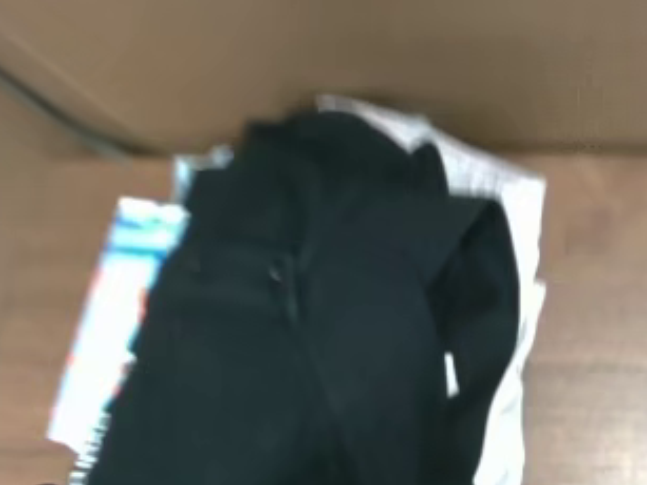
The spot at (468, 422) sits 35.9 cm from the camera.
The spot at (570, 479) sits 42.6 cm from the camera.
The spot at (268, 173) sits 37.1 cm from the camera.
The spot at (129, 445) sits 33.2 cm from the camera.
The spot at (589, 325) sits 46.3 cm from the camera.
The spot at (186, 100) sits 55.1 cm from the camera.
